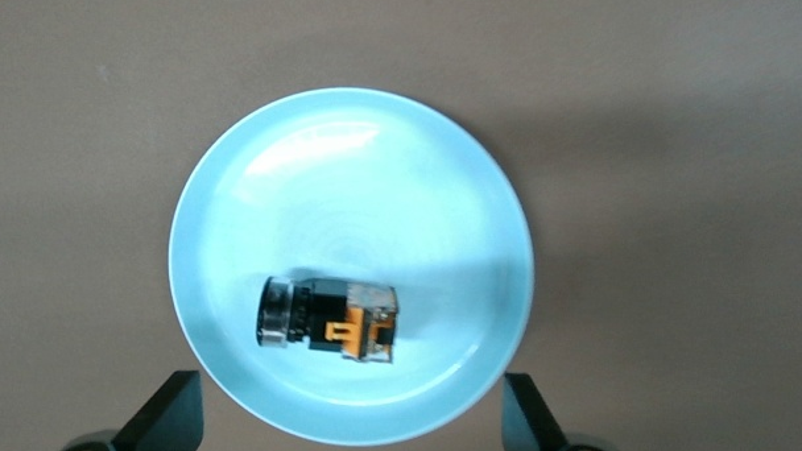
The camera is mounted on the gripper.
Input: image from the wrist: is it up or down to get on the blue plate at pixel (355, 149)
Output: up
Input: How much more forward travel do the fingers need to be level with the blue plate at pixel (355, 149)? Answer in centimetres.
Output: 10.3
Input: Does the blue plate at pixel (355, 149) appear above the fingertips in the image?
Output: yes
